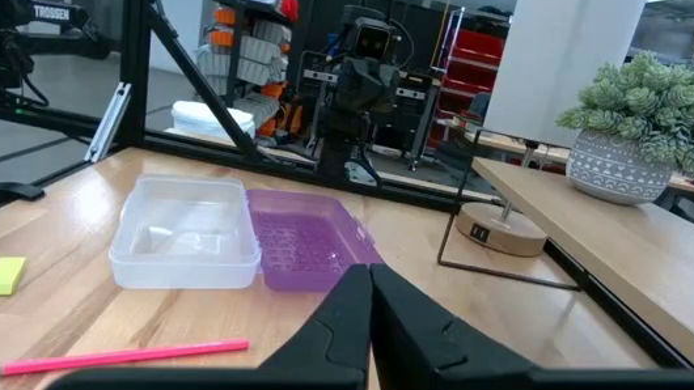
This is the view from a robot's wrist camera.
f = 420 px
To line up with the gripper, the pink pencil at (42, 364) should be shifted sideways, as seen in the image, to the right.
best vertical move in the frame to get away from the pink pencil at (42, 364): up
